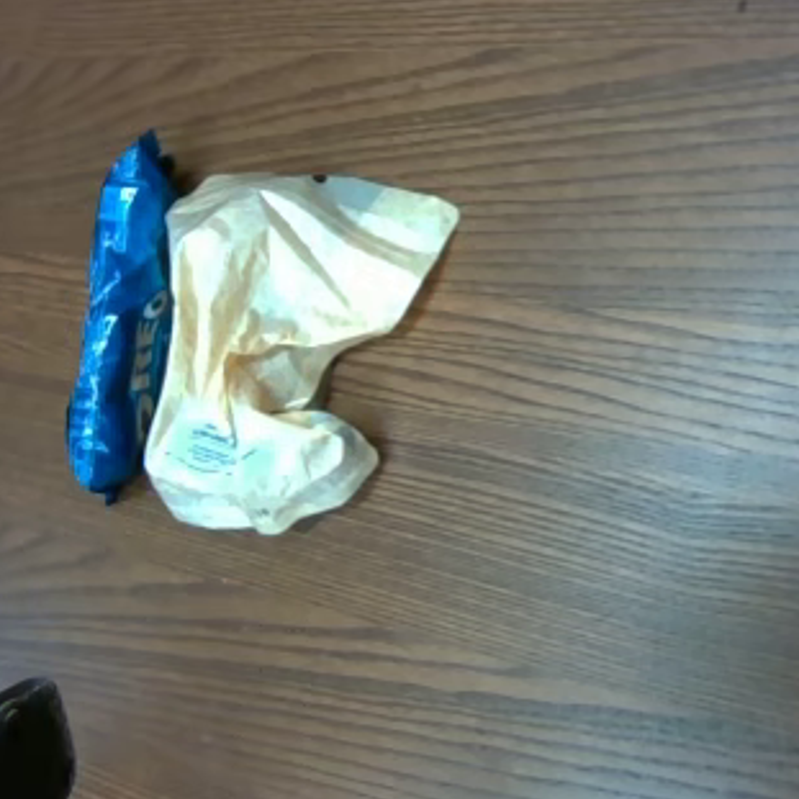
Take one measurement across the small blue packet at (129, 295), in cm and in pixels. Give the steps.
Actual size ~ 18.9 cm
Edge pixels: (102, 493), (153, 132)
Size in pixels = sqrt((153 - 102)**2 + (493 - 132)**2) = 365 px
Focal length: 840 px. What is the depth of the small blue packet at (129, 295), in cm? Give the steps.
Distance from the camera = focal length * actual size / size in pixels = 840 * 18.9 / 365 = 43.5 cm
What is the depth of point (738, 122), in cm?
35.3
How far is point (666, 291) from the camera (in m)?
0.360
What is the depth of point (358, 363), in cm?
41.5
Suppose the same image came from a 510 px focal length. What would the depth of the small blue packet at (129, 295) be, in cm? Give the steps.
Distance from the camera = focal length * actual size / size in pixels = 510 * 18.9 / 365 = 26.4 cm
